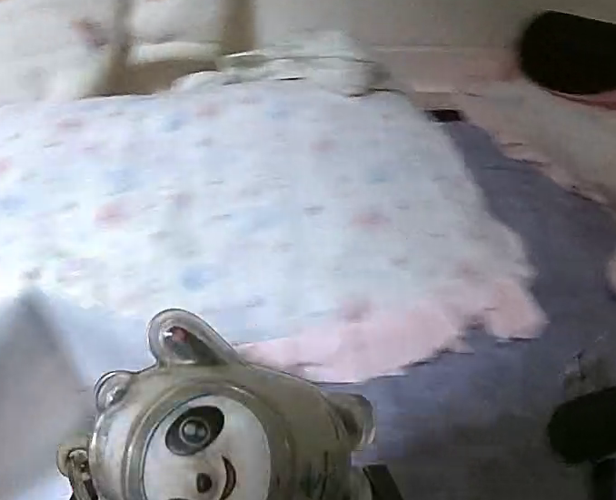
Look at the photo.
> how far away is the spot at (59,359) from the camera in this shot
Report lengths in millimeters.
About 305 mm from the camera.
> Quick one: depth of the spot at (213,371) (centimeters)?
9 cm, roughly.
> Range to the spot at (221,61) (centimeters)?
That's 65 cm.
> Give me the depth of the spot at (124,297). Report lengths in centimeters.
I'd estimate 43 cm.
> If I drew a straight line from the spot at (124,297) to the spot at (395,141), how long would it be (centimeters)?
About 29 cm apart.
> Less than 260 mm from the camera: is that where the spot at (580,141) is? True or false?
False.
